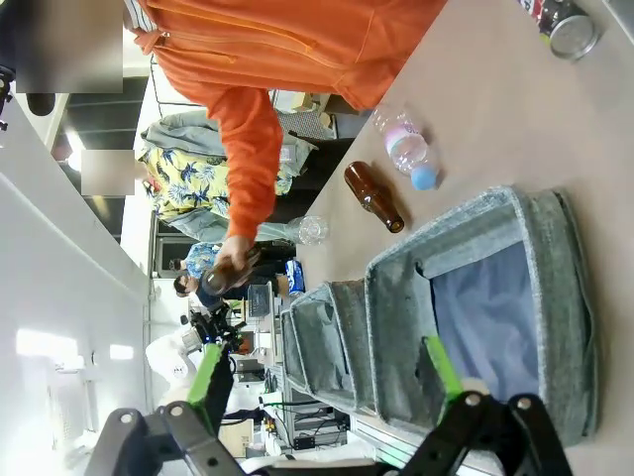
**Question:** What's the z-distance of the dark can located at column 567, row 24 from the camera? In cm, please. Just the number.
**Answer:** 18.5

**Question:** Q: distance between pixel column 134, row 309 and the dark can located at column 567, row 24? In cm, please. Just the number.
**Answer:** 526.4

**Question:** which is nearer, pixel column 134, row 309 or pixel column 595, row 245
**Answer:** pixel column 595, row 245

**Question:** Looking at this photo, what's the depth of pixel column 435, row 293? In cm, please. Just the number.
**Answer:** 45.6

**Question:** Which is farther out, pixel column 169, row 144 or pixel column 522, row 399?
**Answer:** pixel column 169, row 144

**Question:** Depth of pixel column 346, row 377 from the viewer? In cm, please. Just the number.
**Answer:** 75.4

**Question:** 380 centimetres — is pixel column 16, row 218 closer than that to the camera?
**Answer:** Yes

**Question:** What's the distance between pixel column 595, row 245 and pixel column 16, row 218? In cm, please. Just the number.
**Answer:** 299.5

